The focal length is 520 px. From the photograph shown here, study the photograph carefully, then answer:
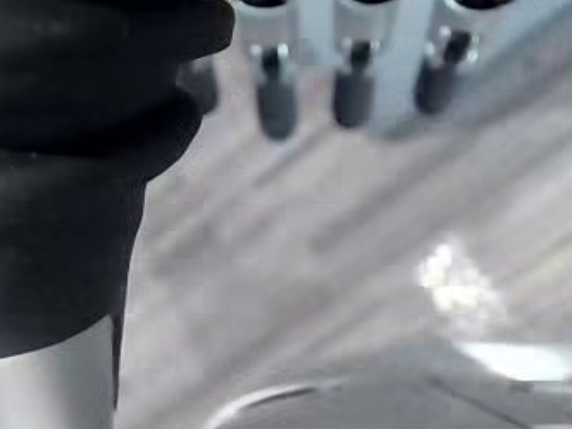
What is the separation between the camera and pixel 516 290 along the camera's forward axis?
541 millimetres

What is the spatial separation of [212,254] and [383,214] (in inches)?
9.50

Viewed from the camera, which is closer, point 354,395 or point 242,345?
point 354,395

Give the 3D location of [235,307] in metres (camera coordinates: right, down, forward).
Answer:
(-0.065, 0.120, 0.685)

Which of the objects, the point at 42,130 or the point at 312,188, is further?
the point at 312,188

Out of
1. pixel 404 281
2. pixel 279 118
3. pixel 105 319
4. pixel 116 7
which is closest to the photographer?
pixel 116 7

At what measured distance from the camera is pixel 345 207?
64.1 cm

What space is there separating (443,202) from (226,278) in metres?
0.299

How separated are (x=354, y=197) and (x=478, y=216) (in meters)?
0.150

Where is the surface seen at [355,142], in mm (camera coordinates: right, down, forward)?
(88, -92, 650)

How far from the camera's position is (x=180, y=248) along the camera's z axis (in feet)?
2.426

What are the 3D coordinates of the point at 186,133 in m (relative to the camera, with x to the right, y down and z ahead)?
(-0.013, -0.011, 0.069)

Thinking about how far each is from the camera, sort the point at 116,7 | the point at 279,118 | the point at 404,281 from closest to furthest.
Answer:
the point at 116,7
the point at 279,118
the point at 404,281

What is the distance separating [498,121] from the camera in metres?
0.575

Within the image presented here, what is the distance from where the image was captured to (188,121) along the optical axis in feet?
0.226

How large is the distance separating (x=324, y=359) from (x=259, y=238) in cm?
17.5

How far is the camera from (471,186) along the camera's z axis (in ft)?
1.895

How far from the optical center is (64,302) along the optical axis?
0.071 m

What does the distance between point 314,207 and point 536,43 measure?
325 mm

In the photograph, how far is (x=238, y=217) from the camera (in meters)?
0.707

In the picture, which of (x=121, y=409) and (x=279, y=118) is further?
(x=121, y=409)

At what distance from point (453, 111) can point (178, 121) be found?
1.915ft

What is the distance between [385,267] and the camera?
0.607 m
